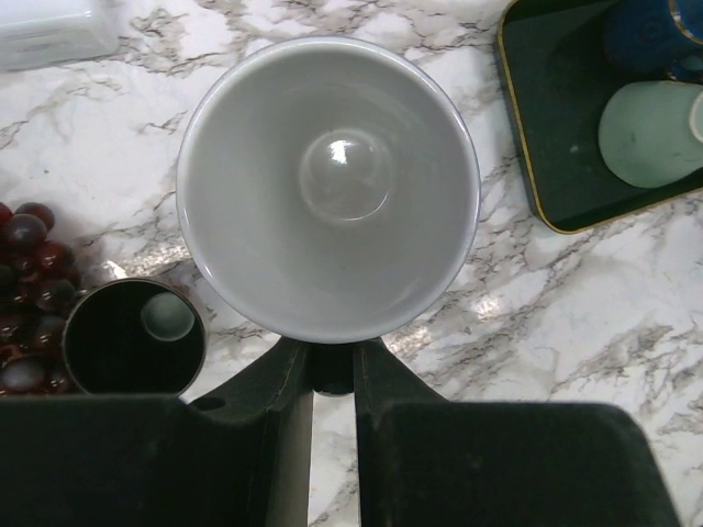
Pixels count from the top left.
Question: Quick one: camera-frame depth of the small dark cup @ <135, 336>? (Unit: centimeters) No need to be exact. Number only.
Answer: 27

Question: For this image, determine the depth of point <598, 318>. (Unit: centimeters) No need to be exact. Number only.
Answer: 38

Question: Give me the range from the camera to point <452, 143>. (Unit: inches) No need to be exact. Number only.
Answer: 4

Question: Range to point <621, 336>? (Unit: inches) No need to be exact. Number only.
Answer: 15

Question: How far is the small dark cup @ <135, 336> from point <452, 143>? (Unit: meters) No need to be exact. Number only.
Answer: 0.25

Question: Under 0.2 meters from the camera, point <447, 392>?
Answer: Nope.

